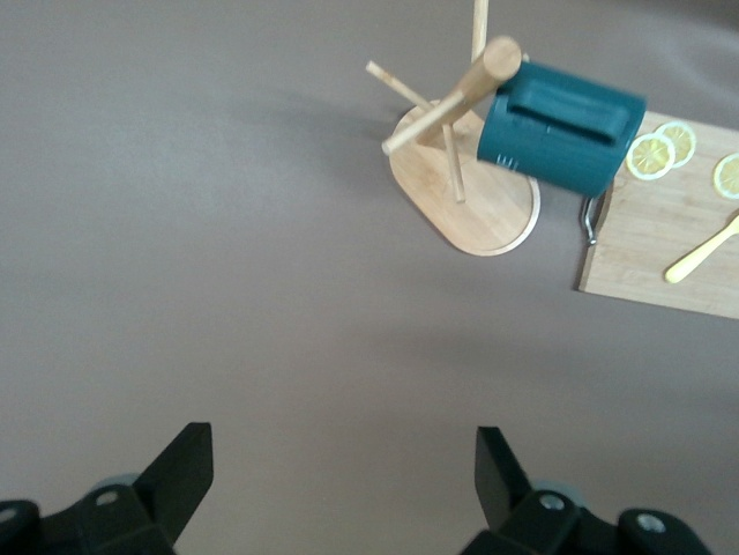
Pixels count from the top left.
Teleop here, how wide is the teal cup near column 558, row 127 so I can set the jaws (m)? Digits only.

0.095

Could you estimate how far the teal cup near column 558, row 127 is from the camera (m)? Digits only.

0.303

